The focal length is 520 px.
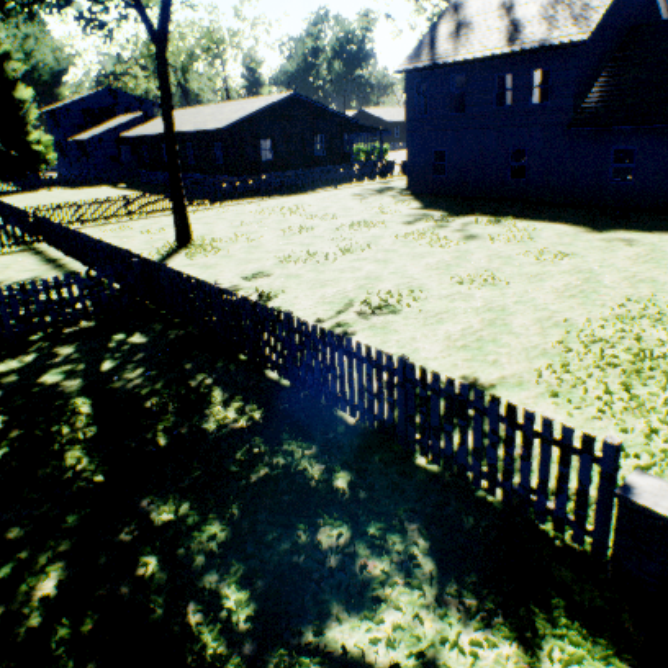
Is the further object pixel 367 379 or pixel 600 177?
pixel 600 177

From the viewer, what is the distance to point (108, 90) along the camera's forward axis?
5999 centimetres

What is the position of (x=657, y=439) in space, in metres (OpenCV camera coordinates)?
(4.14, 1.33, 6.84)

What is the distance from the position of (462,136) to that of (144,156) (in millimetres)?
34428

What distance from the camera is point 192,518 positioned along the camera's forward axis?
5.99 meters

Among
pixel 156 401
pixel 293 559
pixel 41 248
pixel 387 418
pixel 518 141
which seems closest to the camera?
pixel 293 559

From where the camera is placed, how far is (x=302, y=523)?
18.9ft

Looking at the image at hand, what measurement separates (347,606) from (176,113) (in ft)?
178

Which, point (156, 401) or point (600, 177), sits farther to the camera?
point (600, 177)

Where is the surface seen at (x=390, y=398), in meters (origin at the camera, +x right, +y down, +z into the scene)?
(0.73, 0.81, 6.83)

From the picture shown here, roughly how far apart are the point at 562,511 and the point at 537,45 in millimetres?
24289

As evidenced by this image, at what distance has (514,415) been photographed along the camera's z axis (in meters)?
5.36

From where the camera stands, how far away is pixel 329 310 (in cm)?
1222

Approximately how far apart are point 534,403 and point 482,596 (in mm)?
3693

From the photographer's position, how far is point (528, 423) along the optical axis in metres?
5.26

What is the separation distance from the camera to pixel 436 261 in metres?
15.8

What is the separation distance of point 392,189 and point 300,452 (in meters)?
29.3

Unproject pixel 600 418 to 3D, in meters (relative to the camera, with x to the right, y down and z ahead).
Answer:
(3.65, 1.14, 7.31)

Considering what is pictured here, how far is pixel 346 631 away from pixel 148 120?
194 feet

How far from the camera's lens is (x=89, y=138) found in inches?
2000

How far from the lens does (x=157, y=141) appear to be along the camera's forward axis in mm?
46545

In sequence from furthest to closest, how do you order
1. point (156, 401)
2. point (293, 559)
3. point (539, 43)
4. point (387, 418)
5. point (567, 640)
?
point (539, 43)
point (156, 401)
point (387, 418)
point (293, 559)
point (567, 640)

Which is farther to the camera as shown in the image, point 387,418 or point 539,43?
point 539,43
